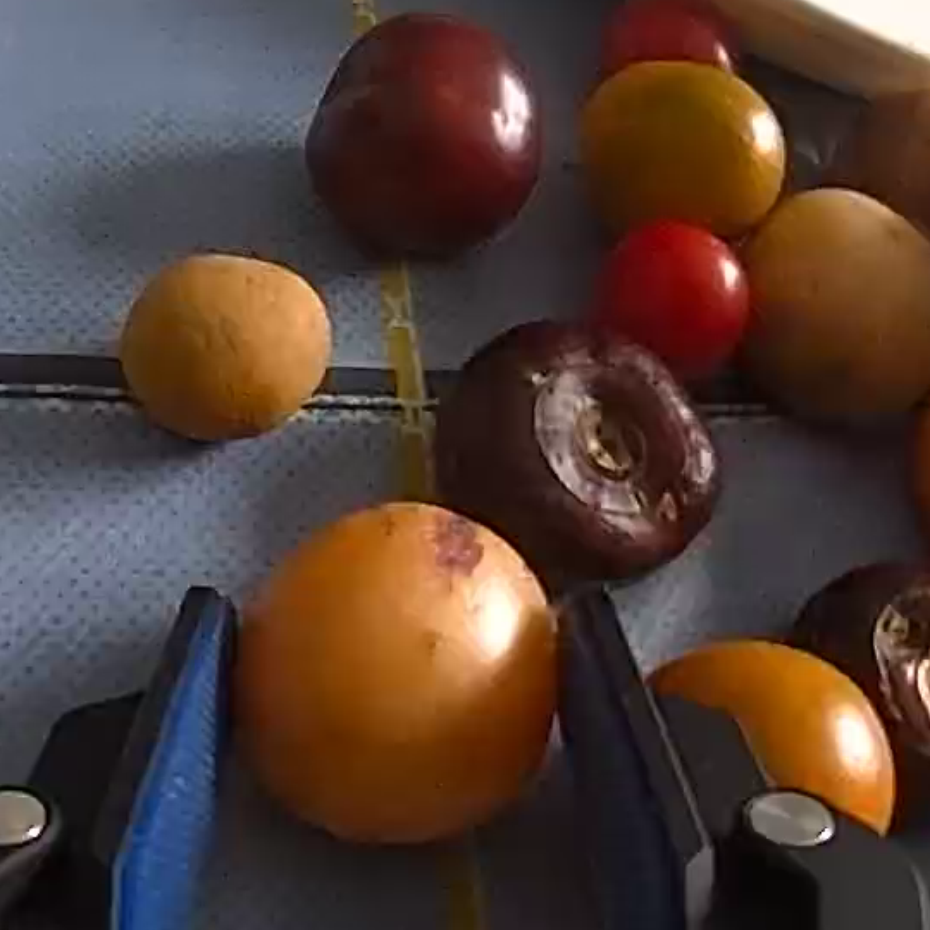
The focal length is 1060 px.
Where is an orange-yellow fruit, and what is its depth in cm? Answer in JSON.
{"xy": [393, 653], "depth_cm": 10.5}
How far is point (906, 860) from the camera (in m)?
0.07
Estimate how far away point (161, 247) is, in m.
0.17
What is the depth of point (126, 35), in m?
0.20
